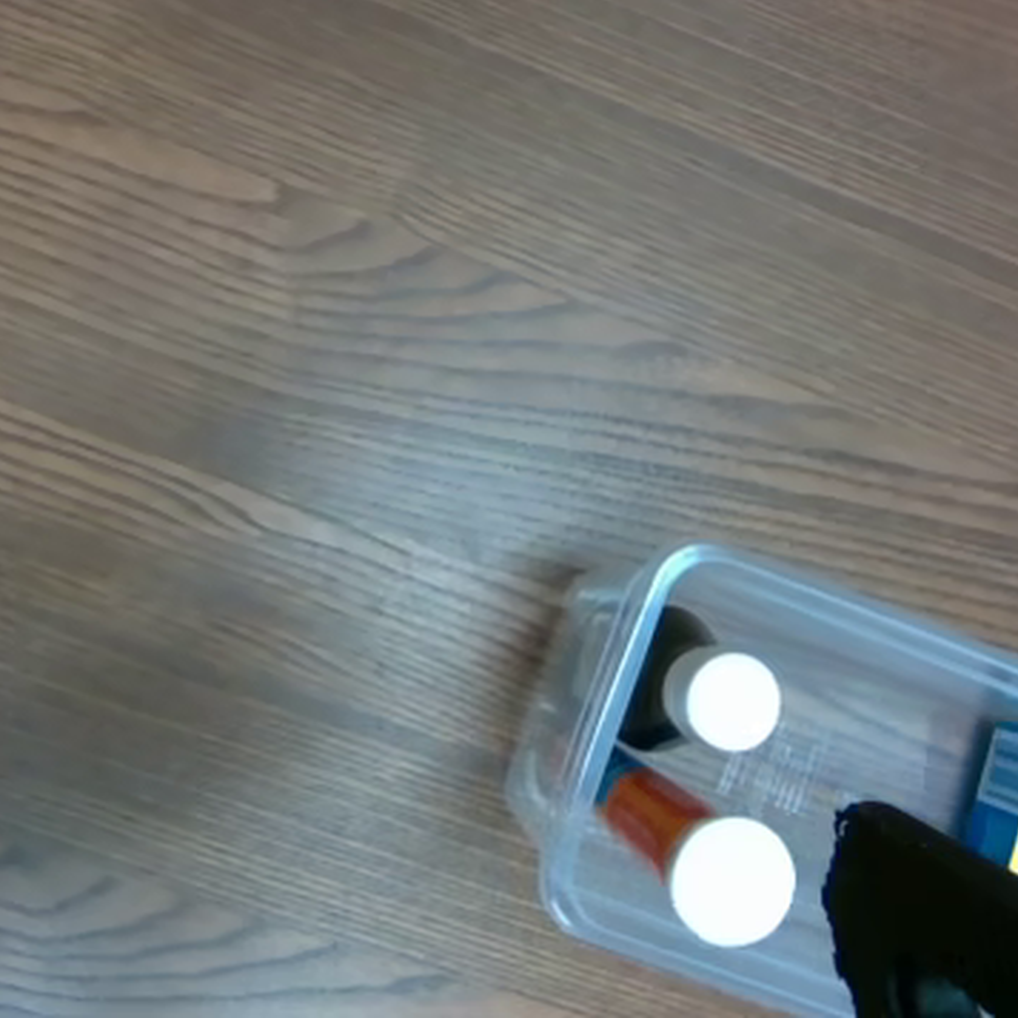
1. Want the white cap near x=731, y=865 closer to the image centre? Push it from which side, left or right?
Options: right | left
right
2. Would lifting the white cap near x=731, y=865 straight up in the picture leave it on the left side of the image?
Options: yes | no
no
